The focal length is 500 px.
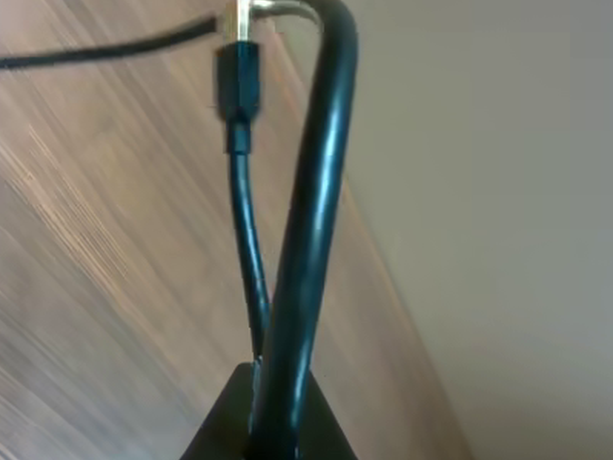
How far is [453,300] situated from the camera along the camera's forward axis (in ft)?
2.584

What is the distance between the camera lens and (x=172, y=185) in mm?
450

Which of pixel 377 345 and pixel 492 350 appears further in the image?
pixel 492 350

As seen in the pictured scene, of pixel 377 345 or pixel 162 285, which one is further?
pixel 377 345

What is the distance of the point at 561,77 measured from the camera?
1.689 feet

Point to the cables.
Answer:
(311, 165)

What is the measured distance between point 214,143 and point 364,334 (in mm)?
369

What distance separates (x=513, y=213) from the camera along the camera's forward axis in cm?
64.2

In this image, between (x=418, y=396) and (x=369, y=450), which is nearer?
(x=369, y=450)

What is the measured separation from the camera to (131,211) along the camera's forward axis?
0.410m

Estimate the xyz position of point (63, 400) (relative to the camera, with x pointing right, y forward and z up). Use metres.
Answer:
(-0.177, 0.354, -0.124)

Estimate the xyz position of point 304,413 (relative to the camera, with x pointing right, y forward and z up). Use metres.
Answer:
(0.000, 0.072, -0.026)

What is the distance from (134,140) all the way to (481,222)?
46.1 centimetres

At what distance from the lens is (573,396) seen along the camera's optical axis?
818 millimetres

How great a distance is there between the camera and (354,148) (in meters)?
0.677

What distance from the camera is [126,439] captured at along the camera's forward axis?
396 mm

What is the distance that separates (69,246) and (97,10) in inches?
7.73

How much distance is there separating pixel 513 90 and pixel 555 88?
3.9 cm
